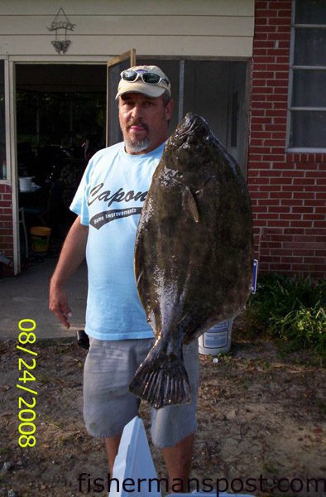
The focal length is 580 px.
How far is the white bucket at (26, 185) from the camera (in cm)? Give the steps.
Opposite edges: (25, 176), (25, 192)
Real size ≈ 22.6 cm
Size in pixels = 192 − 176 = 16 px
Depth = focal length × real size ÷ size in pixels = 580 × 22.6 ÷ 16 = 819.2 cm
